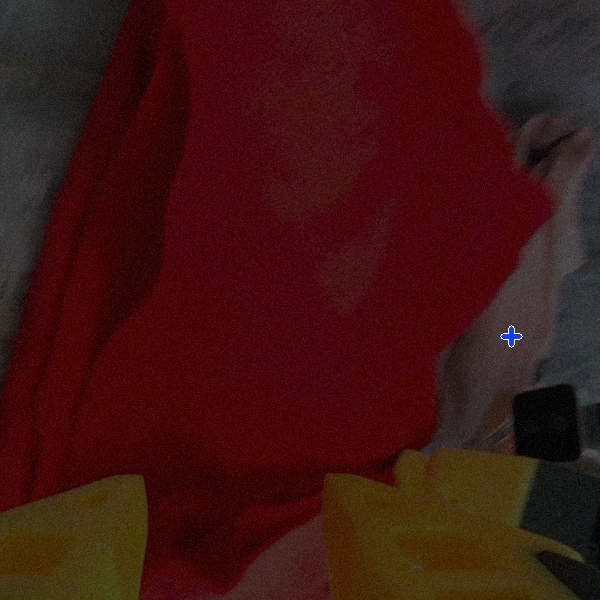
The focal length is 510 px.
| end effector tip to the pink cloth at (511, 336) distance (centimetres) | 27.7 |
